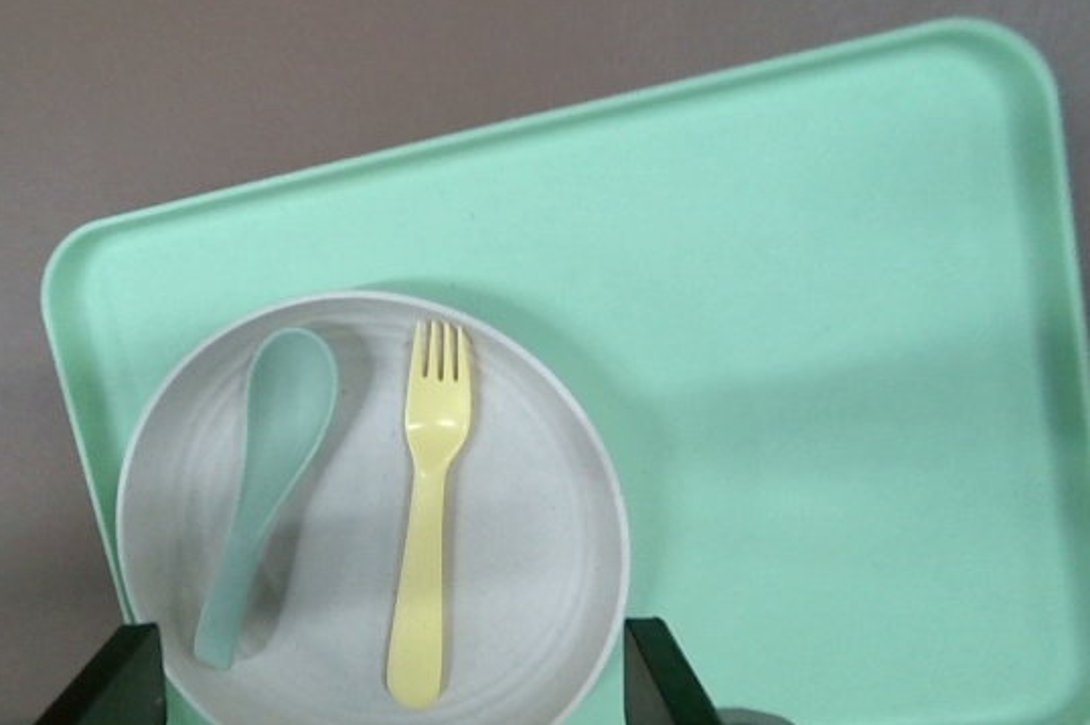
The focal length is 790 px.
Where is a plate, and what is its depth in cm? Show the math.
Pixel: (543, 547)
Edges: (121, 562), (624, 521)
Size in the image = √((624 − 121)² + (562 − 521)²) = 505 px
Real size ≈ 19.4 cm
Distance from the camera = focal length × real size / size in the image = 790 × 19.4 / 505 = 30.3 cm
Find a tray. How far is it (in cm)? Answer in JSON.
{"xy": [849, 304], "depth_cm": 28.3}
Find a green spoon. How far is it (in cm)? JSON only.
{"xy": [256, 487], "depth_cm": 30.5}
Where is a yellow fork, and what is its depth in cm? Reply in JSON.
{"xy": [424, 519], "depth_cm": 30.7}
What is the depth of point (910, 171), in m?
0.274
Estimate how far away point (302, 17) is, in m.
0.300
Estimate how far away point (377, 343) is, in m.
0.304
